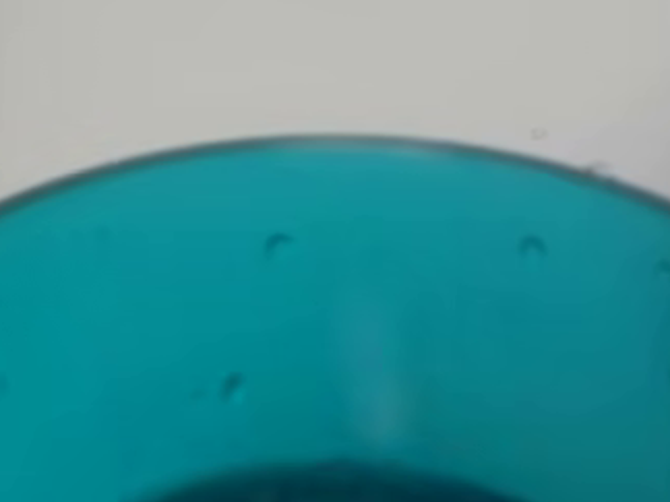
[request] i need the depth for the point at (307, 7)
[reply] 35.0 centimetres
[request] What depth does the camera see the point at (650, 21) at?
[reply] 34.0 centimetres
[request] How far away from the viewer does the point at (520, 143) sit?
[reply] 29.0 centimetres
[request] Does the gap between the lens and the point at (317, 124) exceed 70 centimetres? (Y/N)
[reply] N
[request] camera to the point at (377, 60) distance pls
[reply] 32.4 centimetres
